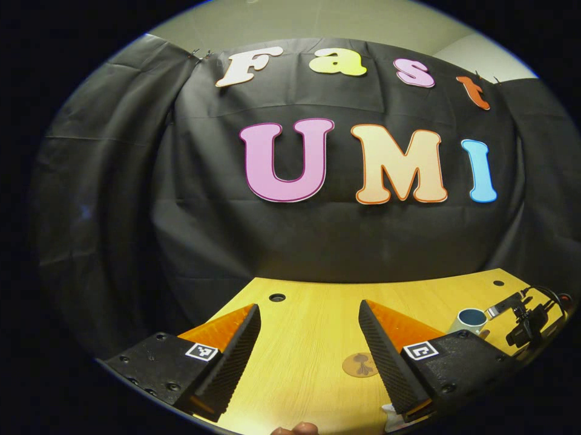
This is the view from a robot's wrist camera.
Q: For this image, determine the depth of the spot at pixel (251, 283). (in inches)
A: Around 26 inches.
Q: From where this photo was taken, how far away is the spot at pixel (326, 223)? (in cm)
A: Around 62 centimeters.
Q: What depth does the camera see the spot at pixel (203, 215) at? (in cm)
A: The depth is 66 centimeters.
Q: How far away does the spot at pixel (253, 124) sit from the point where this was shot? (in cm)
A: The camera is 61 centimeters from the spot at pixel (253, 124).
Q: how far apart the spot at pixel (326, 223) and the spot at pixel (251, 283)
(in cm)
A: It comes to 36 centimeters.
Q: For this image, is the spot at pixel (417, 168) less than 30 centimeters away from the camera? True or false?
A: false
